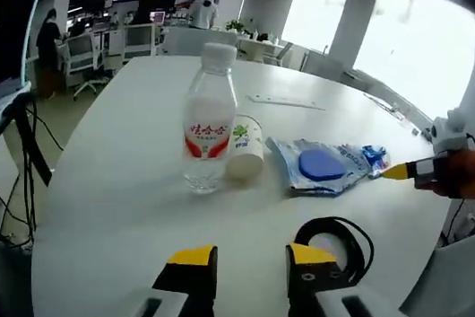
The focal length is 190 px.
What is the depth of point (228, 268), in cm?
17.2
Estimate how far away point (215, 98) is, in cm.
16.1
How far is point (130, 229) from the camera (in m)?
0.171
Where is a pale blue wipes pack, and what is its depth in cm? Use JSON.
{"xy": [357, 167], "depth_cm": 34.6}
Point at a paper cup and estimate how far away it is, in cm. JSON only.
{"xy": [245, 162], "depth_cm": 24.9}
